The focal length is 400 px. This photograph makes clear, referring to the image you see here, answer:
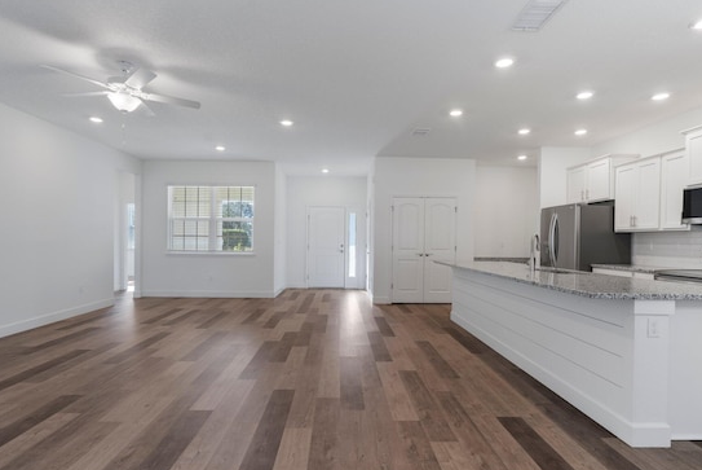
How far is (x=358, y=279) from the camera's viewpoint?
9.81m

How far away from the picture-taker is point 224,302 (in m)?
7.48

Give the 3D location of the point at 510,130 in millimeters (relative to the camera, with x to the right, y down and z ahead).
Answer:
(2182, -1434, 5614)

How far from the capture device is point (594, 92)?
4.20 metres

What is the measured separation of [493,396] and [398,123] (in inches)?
140

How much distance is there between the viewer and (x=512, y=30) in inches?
117

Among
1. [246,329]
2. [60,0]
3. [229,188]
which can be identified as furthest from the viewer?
[229,188]

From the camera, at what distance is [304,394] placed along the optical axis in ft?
9.86

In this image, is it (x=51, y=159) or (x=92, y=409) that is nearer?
(x=92, y=409)

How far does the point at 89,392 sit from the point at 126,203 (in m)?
7.60

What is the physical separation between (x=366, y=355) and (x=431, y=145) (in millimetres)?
3830

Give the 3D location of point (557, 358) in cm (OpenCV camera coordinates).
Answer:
(159, 95, 311)

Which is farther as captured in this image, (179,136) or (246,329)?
(179,136)

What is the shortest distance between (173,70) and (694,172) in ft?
17.3

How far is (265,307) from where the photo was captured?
695cm

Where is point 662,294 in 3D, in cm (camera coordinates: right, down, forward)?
(172, 33, 225)

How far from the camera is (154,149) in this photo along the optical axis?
709 centimetres

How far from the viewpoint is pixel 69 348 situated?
13.7 feet

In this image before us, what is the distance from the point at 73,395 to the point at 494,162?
7.33m

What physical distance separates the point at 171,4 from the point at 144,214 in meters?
6.27

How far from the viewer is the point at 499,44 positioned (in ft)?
10.5

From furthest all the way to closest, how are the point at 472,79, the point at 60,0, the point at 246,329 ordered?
1. the point at 246,329
2. the point at 472,79
3. the point at 60,0

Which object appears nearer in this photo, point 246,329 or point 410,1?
point 410,1
